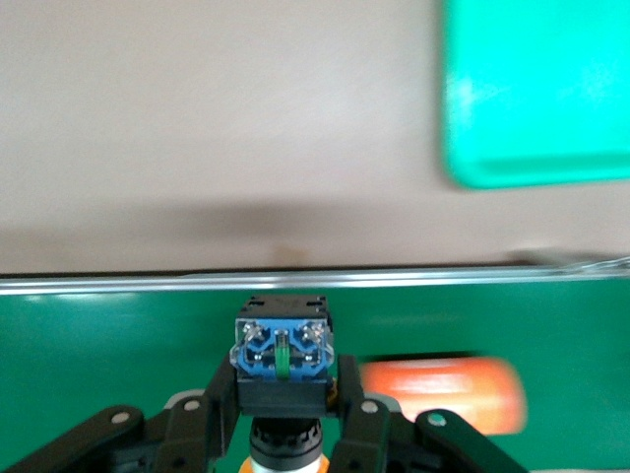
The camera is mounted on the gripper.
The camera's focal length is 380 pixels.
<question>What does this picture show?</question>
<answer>A black gripper is seen from above with a black and blue electrical-looking part between its fingers, over a green surface.</answer>
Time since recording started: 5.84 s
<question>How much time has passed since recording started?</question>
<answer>5.84 s have passed since recording started.</answer>
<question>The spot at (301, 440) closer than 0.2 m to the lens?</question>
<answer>Yes</answer>
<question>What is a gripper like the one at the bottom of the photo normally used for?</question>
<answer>It is used for grasping and holding objects.</answer>
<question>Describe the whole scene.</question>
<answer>A black gripper reaches in from the bottom, with a part that has a clear blue section between its fingers. A blurry orange rounded object lies to the right on a green surface with a shiny metallic edge. Beyond that edge is a pale surface with a bright green object in the upper right corner.</answer>
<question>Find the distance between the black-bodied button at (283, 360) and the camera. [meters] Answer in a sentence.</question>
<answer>Relative to the camera, the black-bodied button at (283, 360) sits at a depth of 0.132 m.</answer>
